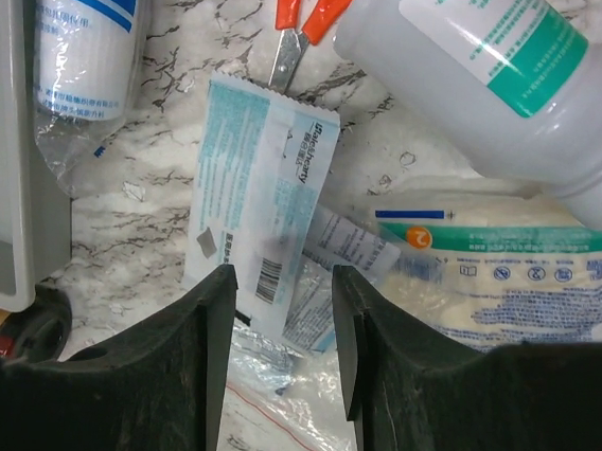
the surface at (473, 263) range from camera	15.0 cm
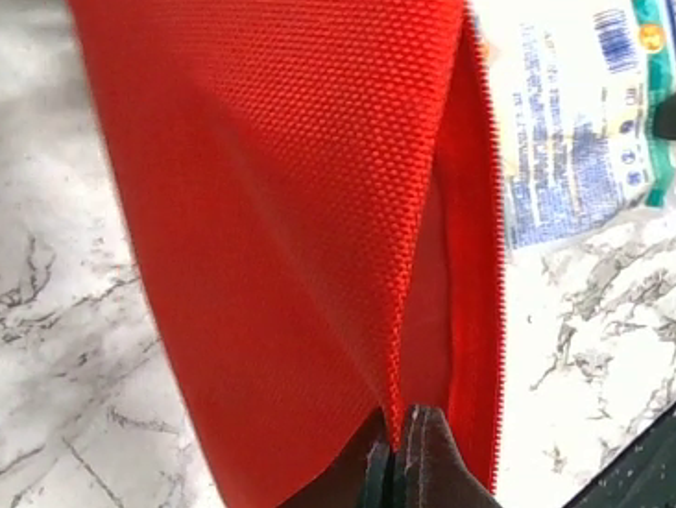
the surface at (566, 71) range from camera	24.8 cm
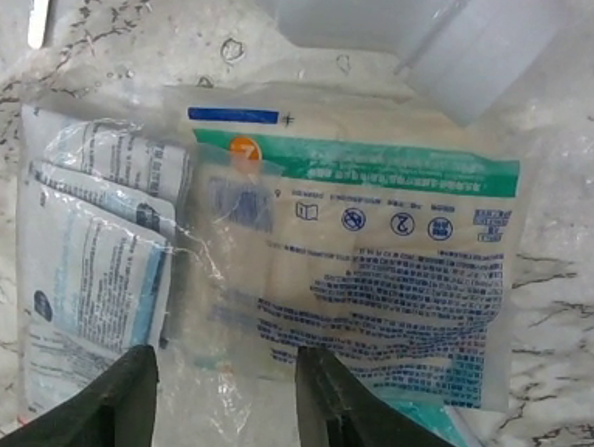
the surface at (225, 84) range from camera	16.0 cm
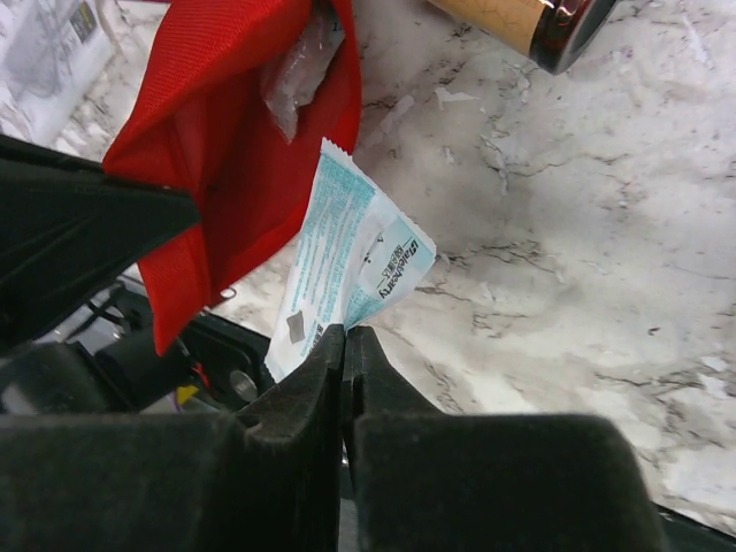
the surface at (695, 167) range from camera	15.8 cm
